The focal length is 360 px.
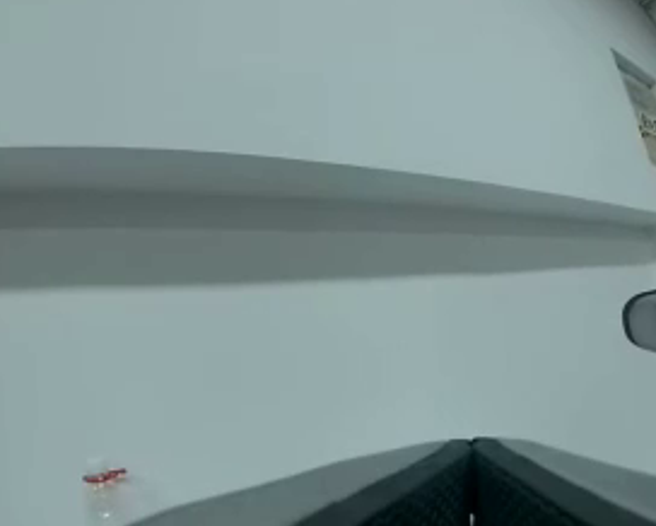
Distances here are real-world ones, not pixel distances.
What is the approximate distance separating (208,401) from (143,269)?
0.732ft

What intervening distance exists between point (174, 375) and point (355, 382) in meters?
0.29

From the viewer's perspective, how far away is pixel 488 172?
0.64m

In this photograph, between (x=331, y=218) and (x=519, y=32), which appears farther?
(x=519, y=32)

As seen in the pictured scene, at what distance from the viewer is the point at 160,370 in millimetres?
562

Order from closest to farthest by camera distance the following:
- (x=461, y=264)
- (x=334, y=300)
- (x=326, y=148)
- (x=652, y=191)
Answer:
(x=326, y=148)
(x=334, y=300)
(x=461, y=264)
(x=652, y=191)

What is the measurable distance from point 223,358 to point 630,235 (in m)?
1.30

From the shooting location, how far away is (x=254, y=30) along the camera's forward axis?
22.50 inches

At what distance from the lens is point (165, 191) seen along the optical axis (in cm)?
61.9

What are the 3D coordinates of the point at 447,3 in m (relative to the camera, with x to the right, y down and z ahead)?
(0.239, -0.635, 0.748)

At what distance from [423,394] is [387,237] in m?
0.31

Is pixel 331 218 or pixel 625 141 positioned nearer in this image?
pixel 331 218

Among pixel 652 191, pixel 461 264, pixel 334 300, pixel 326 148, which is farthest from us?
pixel 652 191

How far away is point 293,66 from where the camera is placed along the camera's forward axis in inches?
22.59

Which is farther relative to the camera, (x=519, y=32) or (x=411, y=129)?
(x=519, y=32)

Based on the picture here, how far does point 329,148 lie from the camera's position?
1.815 feet

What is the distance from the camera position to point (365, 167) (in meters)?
0.57

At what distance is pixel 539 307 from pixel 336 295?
1.676ft

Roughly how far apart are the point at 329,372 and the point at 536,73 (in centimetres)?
89.2

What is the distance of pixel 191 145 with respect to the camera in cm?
50.1

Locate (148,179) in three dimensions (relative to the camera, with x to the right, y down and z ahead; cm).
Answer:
(-27.8, -12.3, 57.3)

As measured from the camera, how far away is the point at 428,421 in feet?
2.11

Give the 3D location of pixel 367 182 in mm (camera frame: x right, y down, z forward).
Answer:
(63, -138, 624)
